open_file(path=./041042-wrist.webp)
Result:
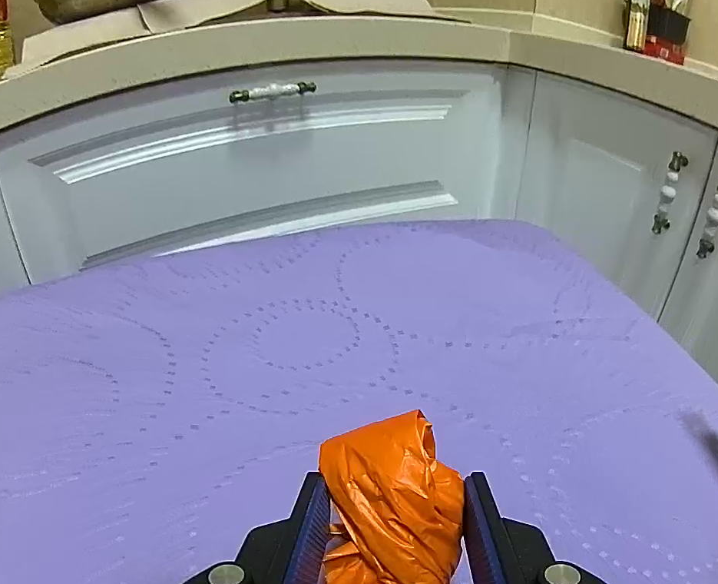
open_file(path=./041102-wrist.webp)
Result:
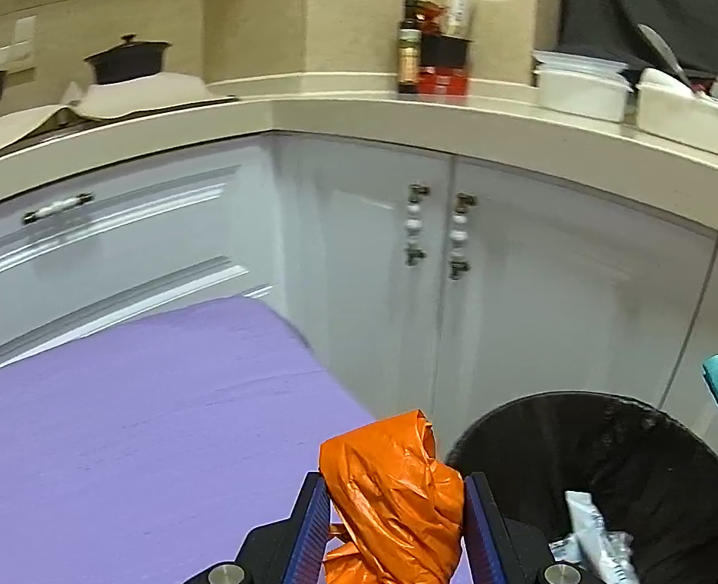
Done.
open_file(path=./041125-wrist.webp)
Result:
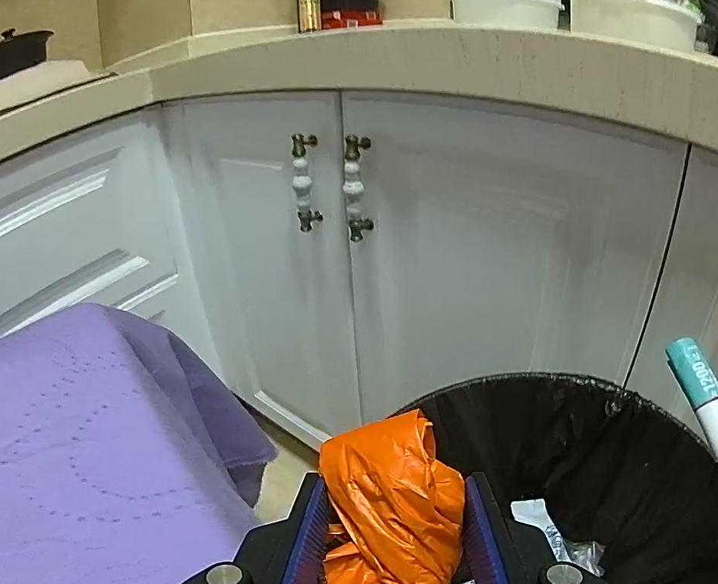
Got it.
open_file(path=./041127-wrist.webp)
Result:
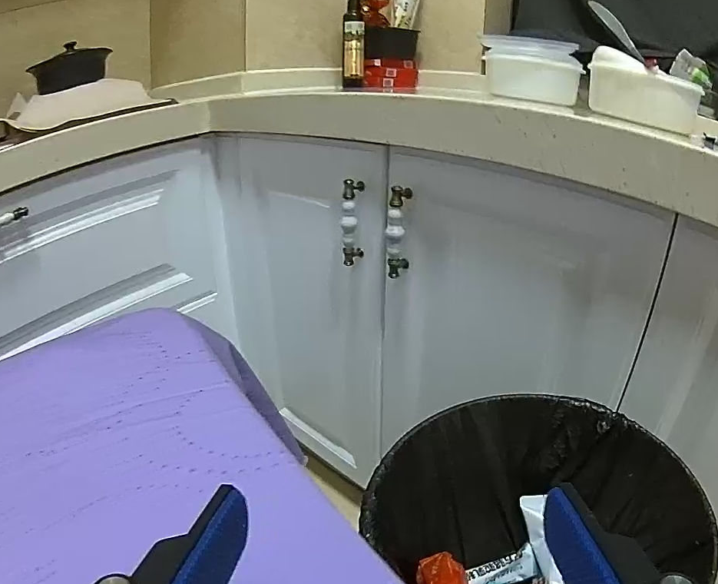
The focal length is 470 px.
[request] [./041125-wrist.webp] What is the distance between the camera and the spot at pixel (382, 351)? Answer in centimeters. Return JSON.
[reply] {"result_cm": 60.3}
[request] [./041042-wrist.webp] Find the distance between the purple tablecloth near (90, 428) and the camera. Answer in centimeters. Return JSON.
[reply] {"result_cm": 20.0}
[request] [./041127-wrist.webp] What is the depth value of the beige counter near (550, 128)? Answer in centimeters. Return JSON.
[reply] {"result_cm": 38.8}
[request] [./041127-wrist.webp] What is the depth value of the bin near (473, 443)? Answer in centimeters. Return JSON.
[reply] {"result_cm": 39.5}
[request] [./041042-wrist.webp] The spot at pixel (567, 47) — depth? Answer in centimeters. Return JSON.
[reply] {"result_cm": 59.8}
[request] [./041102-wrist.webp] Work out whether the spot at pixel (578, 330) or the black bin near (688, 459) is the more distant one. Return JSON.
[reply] {"result": "spot at pixel (578, 330)"}
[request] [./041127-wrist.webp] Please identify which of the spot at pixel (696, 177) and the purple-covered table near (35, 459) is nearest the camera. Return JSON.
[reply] {"result": "purple-covered table near (35, 459)"}
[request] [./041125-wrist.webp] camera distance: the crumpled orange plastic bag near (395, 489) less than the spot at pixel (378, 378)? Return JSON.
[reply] {"result": true}
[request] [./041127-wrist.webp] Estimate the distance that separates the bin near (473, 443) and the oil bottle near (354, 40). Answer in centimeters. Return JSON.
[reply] {"result_cm": 86.2}
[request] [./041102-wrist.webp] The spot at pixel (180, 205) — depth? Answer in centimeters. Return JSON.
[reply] {"result_cm": 77.3}
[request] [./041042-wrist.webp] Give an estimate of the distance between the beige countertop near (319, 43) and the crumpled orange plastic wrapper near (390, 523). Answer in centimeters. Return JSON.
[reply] {"result_cm": 63.3}
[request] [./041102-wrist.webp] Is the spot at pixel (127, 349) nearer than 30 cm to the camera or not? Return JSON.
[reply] {"result": false}
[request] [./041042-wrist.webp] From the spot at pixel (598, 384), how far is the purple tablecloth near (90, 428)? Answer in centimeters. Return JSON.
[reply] {"result_cm": 25.9}
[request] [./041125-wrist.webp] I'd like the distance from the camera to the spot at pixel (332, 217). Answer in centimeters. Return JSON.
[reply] {"result_cm": 55.4}
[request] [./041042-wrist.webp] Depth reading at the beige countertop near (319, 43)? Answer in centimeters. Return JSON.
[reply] {"result_cm": 58.8}
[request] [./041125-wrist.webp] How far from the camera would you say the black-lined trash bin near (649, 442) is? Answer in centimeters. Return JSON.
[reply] {"result_cm": 29.0}
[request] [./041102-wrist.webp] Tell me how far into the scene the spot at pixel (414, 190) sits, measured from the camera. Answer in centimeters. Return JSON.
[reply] {"result_cm": 62.0}
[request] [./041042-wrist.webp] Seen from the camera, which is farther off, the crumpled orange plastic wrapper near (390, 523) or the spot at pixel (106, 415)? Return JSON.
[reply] {"result": "spot at pixel (106, 415)"}
